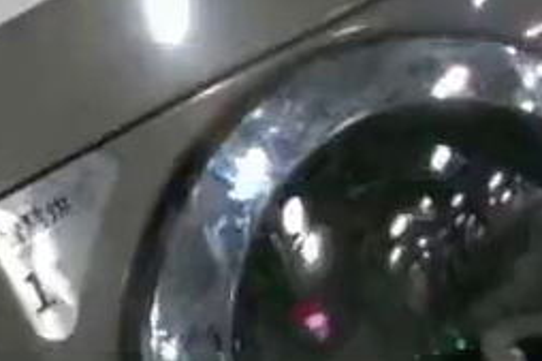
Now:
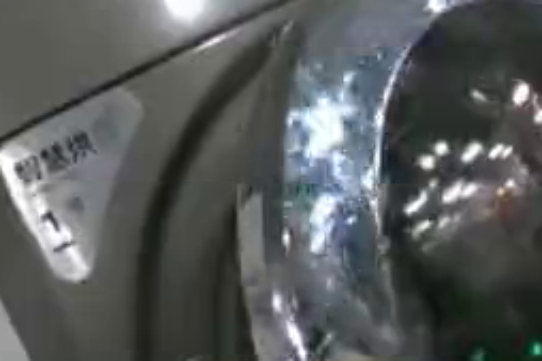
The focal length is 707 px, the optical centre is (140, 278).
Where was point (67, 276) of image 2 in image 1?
[49, 335]
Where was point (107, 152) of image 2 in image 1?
[86, 213]
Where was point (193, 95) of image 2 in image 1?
[169, 156]
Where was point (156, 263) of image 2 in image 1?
[137, 321]
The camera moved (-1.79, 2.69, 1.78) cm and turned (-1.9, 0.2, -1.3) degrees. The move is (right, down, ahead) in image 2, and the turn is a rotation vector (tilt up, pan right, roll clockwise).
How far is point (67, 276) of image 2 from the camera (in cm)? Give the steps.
Match in image 1: (49, 335)
Lens distortion: small
Without the rotation = (49, 335) rotated by (1.9, -0.2, 1.3) degrees = (46, 309)
Shift in y = 309 - 276 = 33 px
Pixels from centre = 309 - 278 = 31 px
Depth = (focal length · move down - pixels from centre · move ahead) / shift = (707 · 2.69 - 31 · 1.78) / 33 = (1901.83 - 55.18) / 33 = 1846.65 / 33 = 56.0 cm
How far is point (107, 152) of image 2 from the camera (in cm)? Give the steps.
Match in image 1: (86, 213)
Lens distortion: small
Without the rotation = (86, 213) rotated by (1.9, -0.2, 1.3) degrees = (85, 188)
Shift in y = 188 - 152 = 36 px
Pixels from centre = 188 - 278 = -90 px
Depth = (focal length · move down - pixels from centre · move ahead) / shift = (707 · 2.69 - (-90) · 1.78) / 36 = (1901.83 - (-160.2)) / 36 = 2062.03 / 36 = 57.3 cm
